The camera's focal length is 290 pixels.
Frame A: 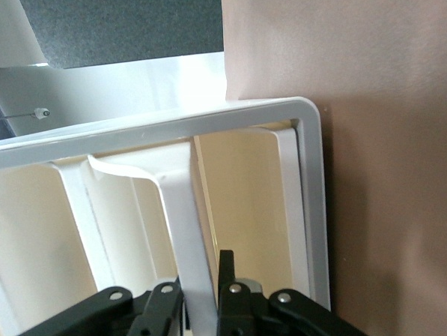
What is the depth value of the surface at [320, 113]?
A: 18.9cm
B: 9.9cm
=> A
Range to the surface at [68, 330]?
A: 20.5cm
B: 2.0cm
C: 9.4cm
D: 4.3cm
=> C
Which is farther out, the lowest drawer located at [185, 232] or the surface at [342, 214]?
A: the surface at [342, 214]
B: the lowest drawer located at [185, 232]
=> A
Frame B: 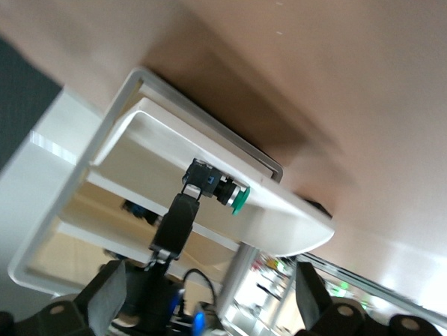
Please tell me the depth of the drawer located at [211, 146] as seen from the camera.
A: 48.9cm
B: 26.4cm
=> B
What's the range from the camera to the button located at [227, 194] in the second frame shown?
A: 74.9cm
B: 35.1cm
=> B
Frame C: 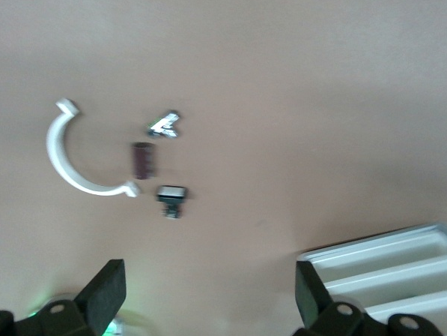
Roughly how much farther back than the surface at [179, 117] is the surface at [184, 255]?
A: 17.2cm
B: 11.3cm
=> B
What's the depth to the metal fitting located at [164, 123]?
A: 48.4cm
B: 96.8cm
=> A
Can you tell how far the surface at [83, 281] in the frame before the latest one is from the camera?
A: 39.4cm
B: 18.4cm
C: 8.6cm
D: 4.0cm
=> A
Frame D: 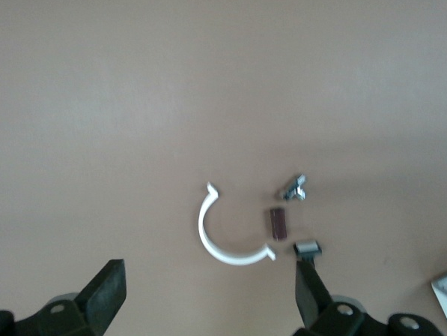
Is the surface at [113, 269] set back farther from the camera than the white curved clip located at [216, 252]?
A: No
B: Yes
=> A
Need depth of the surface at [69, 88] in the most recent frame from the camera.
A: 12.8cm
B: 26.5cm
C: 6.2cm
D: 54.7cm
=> D
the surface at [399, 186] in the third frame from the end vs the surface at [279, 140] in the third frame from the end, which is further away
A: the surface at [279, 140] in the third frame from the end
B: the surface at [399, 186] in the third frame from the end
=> A
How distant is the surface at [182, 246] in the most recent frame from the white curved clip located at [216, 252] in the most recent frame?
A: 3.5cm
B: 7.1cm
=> B
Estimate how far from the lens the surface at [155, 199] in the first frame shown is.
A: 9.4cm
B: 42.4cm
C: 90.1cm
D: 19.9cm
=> D
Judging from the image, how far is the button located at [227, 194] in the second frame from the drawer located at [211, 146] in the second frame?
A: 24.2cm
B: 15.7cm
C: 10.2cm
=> C
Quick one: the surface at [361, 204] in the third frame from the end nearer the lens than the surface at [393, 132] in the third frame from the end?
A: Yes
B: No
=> B
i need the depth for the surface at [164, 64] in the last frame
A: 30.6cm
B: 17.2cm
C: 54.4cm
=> C
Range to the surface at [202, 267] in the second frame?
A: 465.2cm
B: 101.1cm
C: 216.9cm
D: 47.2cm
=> D
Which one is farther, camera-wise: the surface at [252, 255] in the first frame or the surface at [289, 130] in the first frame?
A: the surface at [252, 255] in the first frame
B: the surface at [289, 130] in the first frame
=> A
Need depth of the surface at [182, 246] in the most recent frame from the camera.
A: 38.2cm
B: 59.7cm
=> B
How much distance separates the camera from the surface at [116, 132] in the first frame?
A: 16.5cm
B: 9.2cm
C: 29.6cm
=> A
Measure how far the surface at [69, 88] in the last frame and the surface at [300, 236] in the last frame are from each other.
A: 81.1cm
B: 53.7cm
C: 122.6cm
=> B
